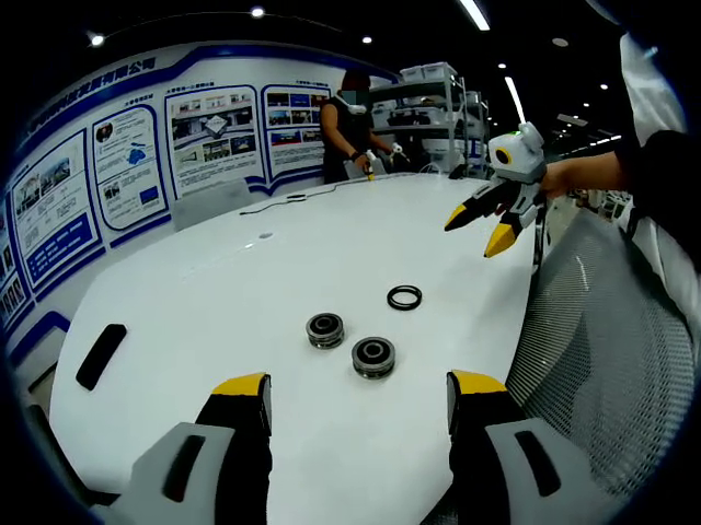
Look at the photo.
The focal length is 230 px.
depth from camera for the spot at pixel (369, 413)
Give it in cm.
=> 17.0
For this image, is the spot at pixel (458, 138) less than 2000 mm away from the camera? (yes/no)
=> no
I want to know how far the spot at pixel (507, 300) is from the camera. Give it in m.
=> 0.281
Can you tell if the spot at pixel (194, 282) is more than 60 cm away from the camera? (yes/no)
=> no
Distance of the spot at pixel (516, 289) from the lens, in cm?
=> 29.8
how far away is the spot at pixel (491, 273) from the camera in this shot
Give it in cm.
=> 34.5
